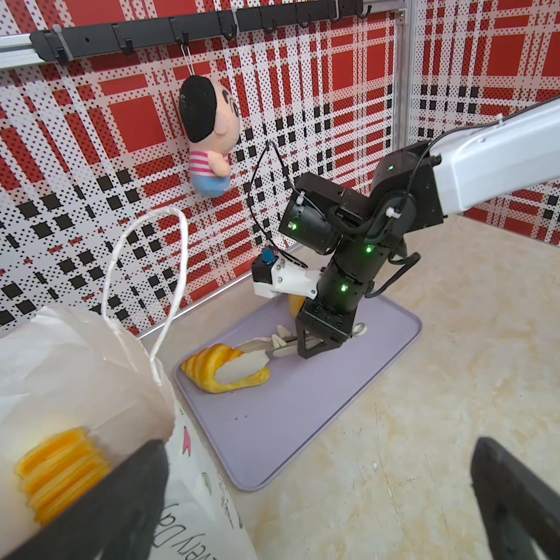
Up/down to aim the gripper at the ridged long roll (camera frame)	down
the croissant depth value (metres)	0.49
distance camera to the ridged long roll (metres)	0.30
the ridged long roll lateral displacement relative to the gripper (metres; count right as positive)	-0.24
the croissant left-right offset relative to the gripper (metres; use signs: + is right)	-0.16
